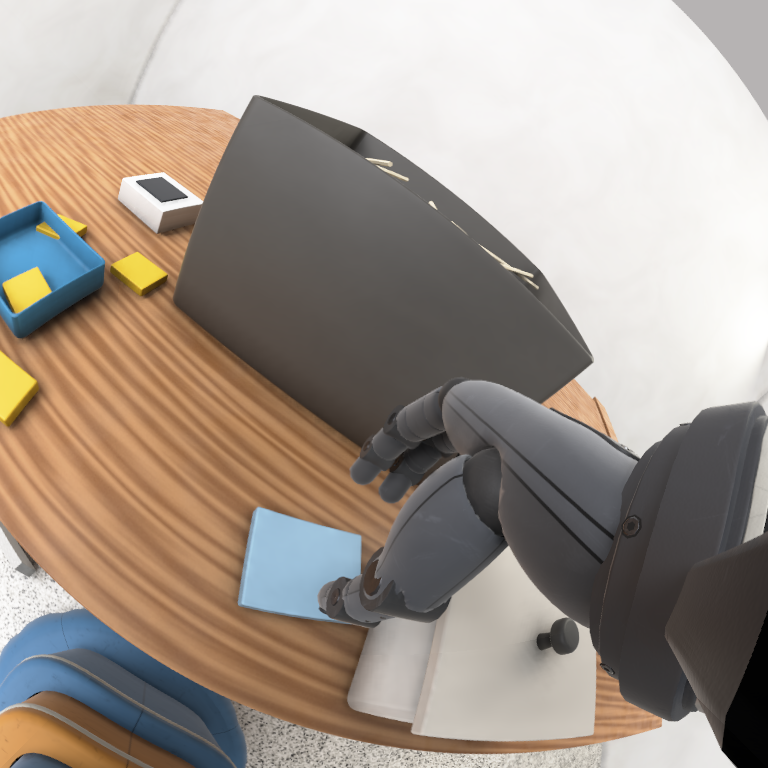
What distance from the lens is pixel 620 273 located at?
4.409 ft

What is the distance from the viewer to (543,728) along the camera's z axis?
129mm

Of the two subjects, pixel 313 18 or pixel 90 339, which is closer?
pixel 90 339

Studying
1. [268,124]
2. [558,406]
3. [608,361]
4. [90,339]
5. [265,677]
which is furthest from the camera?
[608,361]

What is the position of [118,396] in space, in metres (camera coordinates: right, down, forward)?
(-0.211, 0.010, 0.218)

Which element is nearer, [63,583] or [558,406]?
[63,583]

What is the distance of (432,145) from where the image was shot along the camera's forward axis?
127.5 centimetres

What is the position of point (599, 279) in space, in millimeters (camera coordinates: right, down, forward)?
(1045, -507, 1396)

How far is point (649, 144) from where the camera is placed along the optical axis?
959mm

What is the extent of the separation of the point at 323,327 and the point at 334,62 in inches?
66.81

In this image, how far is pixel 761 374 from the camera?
1.265 metres

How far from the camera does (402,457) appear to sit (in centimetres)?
19.8

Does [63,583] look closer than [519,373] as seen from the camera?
Yes

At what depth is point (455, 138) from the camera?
1.232 meters

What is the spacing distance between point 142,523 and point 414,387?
234mm

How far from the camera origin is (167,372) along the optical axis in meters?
0.260

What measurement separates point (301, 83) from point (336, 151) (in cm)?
168.5

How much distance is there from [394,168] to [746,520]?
514 mm

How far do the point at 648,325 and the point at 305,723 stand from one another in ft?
6.560

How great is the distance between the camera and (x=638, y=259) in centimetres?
127.5

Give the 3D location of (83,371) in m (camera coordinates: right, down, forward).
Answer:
(-0.244, -0.010, 0.206)

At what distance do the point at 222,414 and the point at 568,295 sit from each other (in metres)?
1.665

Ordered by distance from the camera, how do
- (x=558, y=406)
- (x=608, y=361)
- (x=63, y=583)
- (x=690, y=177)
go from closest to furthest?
(x=63, y=583)
(x=558, y=406)
(x=690, y=177)
(x=608, y=361)
